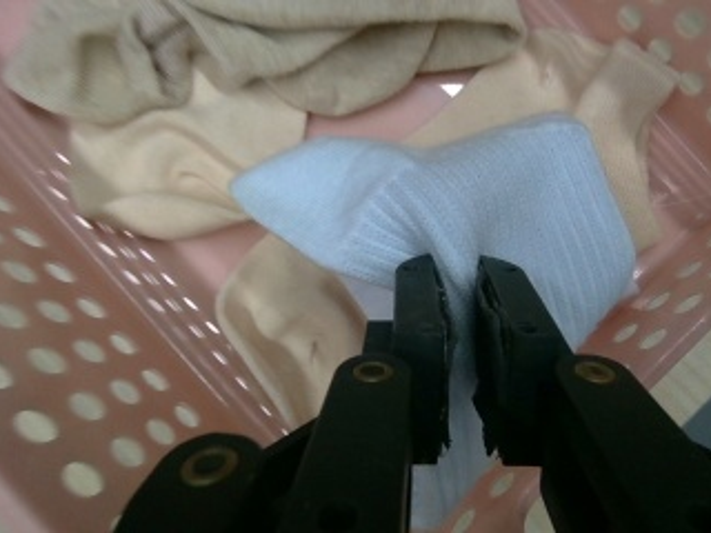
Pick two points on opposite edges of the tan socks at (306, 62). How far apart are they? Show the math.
Actual size ~ 16.3 cm
Edges: (9, 62), (492, 62)
Size in the image = 492 - 9 = 483 px
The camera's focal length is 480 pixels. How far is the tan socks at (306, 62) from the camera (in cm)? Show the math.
Depth = focal length * actual size / size in the image = 480 * 16.3 / 483 = 16.2 cm
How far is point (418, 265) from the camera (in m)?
0.11
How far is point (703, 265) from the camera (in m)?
0.15
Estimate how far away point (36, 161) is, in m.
0.17
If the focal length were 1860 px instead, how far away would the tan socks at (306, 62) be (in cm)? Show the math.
Depth = focal length * actual size / size in the image = 1860 * 16.3 / 483 = 62.8 cm
